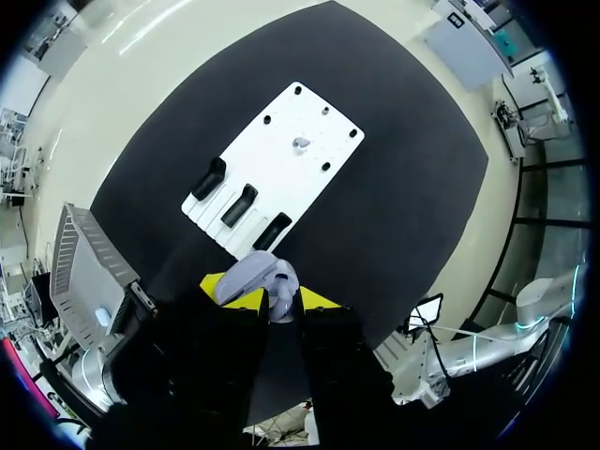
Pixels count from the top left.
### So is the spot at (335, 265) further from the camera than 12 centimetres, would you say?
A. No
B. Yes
B

